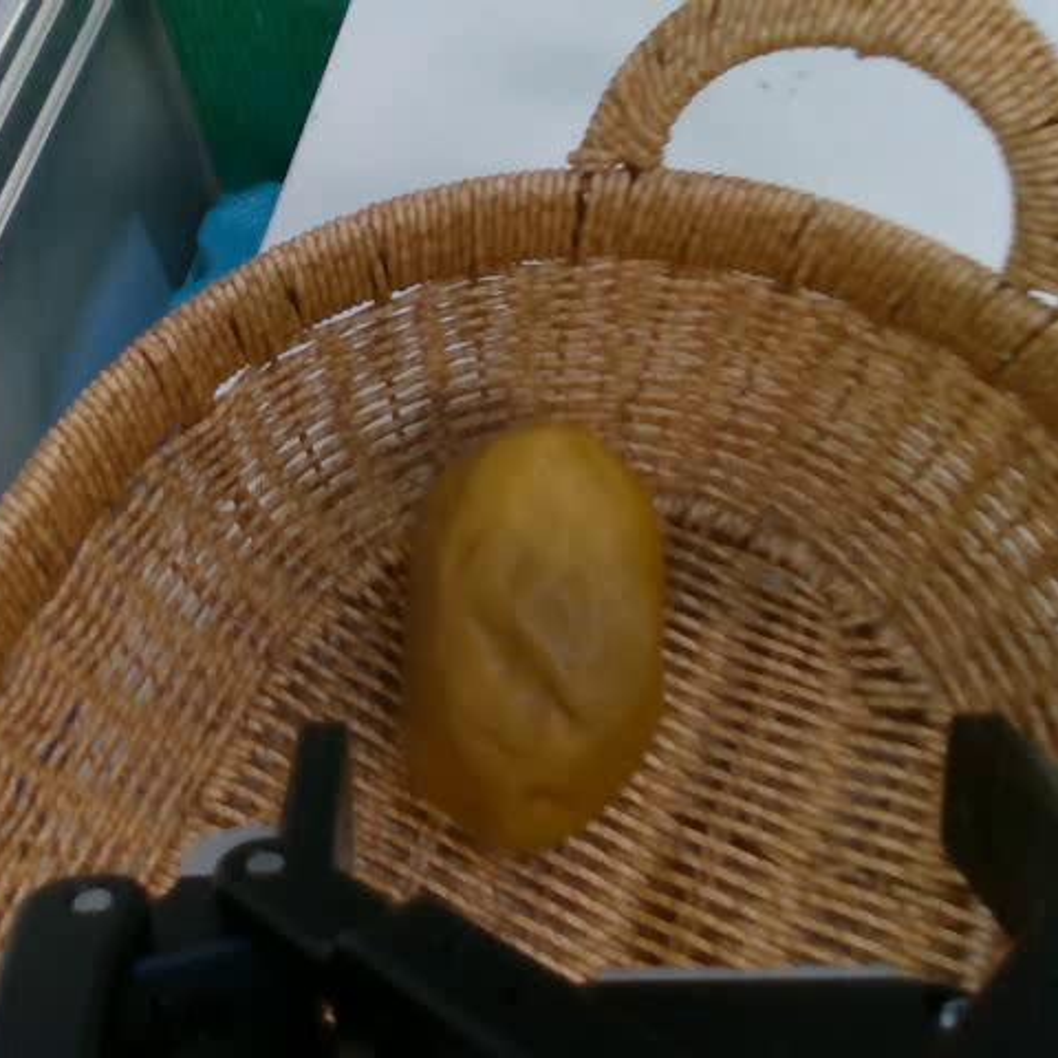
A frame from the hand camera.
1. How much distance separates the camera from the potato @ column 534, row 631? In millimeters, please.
264 mm or so.
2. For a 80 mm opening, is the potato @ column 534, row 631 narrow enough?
Yes
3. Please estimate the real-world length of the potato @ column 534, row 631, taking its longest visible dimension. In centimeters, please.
9.0 cm end to end.
